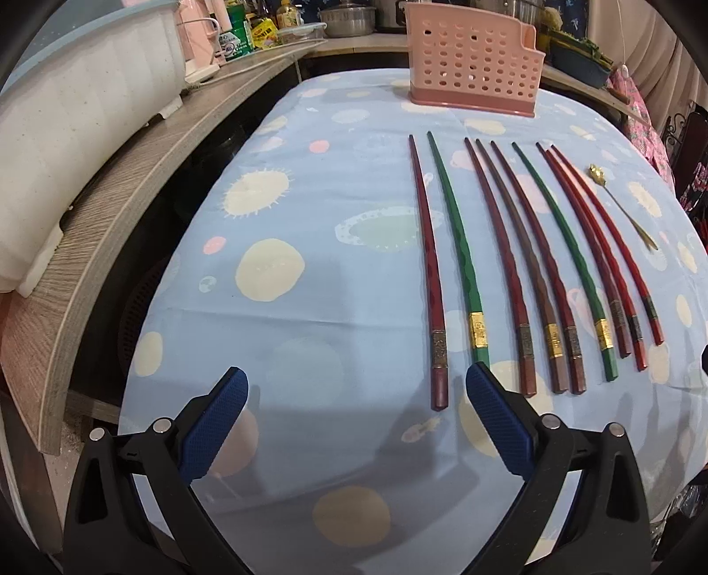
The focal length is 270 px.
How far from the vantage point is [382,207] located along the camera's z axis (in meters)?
0.187

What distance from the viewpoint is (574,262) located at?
0.147m

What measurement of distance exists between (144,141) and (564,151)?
490 mm

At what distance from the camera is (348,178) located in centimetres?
20.9

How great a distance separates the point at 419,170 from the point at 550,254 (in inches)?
4.76

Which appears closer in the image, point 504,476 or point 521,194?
point 504,476

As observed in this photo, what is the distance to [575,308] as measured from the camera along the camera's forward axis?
131 mm

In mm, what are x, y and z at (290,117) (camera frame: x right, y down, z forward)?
(-84, -218, 296)

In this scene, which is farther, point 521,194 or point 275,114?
point 275,114

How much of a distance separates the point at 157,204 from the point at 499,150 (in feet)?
2.039

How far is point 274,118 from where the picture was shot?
0.304 metres

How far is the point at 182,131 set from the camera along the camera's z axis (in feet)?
0.620

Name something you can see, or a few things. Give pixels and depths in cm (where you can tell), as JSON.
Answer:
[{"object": "counter", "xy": [309, 265], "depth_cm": 16.8}, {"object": "small gold spoon", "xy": [622, 206]}, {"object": "pink perforated utensil holder", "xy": [473, 65]}]

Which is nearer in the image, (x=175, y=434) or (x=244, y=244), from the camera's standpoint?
(x=175, y=434)

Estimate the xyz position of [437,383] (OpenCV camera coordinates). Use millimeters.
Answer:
(40, 47, 121)

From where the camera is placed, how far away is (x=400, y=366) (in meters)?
0.130

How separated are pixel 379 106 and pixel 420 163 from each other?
145 mm

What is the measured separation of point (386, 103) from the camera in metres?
0.293
